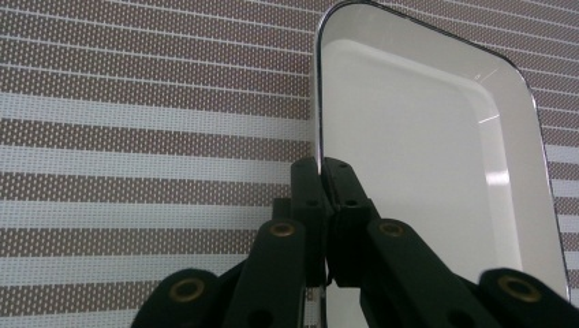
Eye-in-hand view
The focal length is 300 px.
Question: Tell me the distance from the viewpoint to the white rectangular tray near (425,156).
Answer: 17.6 centimeters.

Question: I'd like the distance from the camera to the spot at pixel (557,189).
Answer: 19.1 centimeters.

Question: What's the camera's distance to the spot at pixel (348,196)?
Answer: 8.3 centimeters.

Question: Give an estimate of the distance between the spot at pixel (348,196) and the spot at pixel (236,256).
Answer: 7.8 centimeters.

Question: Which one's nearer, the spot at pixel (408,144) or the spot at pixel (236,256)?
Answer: The spot at pixel (236,256).

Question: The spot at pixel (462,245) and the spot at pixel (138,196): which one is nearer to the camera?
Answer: The spot at pixel (138,196).

